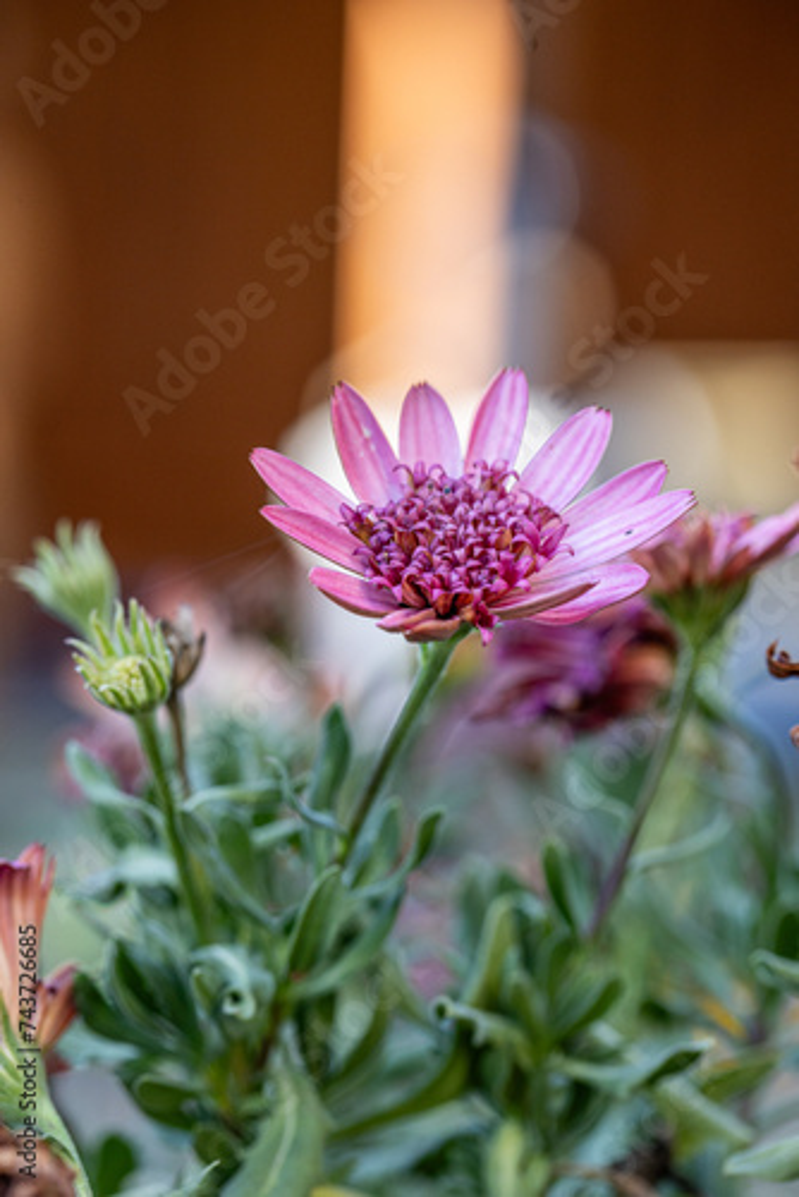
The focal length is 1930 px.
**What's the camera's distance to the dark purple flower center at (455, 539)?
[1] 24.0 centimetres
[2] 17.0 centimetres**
[1] 24.0 centimetres

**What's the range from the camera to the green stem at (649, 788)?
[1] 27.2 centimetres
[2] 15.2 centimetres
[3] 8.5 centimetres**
[1] 27.2 centimetres

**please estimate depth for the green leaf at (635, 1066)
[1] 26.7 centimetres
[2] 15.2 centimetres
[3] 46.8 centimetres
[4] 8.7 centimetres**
[1] 26.7 centimetres

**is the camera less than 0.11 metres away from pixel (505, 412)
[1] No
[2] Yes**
[1] No

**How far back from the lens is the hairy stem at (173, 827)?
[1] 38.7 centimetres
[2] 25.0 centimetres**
[2] 25.0 centimetres

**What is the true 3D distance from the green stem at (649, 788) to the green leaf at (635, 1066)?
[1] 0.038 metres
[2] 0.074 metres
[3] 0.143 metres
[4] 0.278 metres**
[1] 0.038 metres

